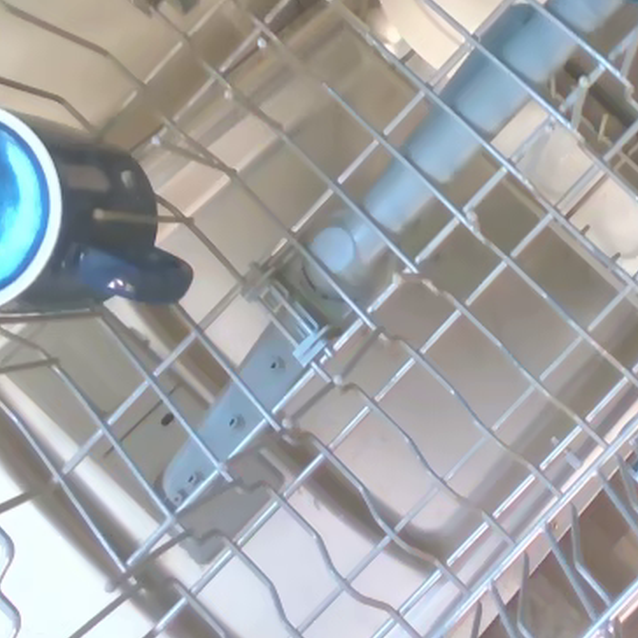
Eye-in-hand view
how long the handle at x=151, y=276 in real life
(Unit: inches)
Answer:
2 inches.
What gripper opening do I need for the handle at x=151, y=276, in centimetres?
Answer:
2 centimetres.
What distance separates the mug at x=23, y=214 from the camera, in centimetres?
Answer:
41 centimetres.
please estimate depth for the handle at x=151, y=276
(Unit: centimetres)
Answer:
44 centimetres.
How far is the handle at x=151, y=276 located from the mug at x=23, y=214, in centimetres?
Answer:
6 centimetres.
